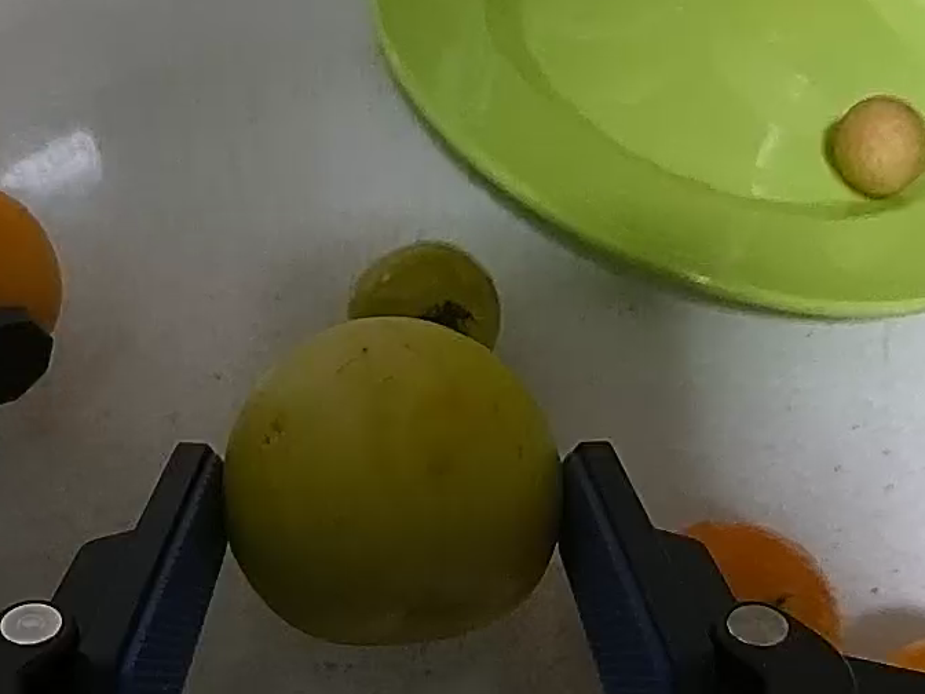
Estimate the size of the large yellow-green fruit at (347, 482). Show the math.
True span: about 4.4 cm
Edge pixels: (225, 482), (558, 482)
Span in the image = 558 - 225 = 333 px
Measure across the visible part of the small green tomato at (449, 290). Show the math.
True span: about 2.7 cm
Edge pixels: (361, 272), (498, 301)
Span in the image = sqrt((498 - 361)^2 + (301 - 272)^2) = 140 px
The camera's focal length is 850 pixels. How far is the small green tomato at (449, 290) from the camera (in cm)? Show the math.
Depth = focal length * true span / span in the image = 850 * 2.7 / 140 = 16.4 cm
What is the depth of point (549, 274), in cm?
19.1
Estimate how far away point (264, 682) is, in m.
0.13
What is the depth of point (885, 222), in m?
0.18
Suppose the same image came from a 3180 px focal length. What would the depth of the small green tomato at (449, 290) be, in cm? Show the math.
Depth = focal length * true span / span in the image = 3180 * 2.7 / 140 = 61.3 cm
